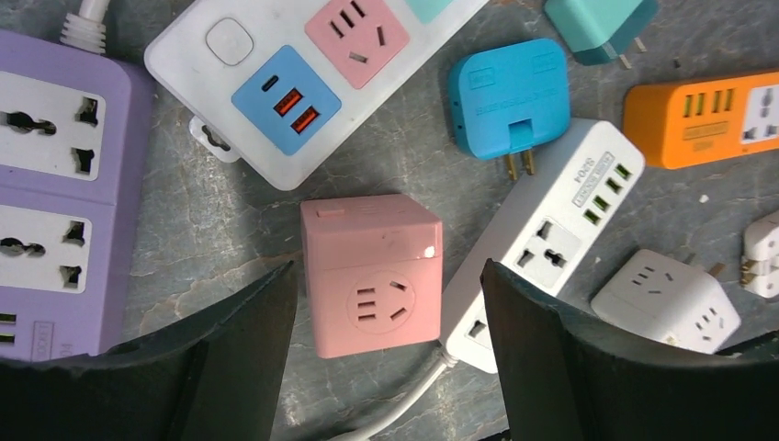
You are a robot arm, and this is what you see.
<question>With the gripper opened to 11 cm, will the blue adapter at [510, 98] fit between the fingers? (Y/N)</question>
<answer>Y</answer>
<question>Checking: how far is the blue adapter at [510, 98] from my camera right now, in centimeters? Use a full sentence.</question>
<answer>The range from the camera to the blue adapter at [510, 98] is 21.1 cm.</answer>
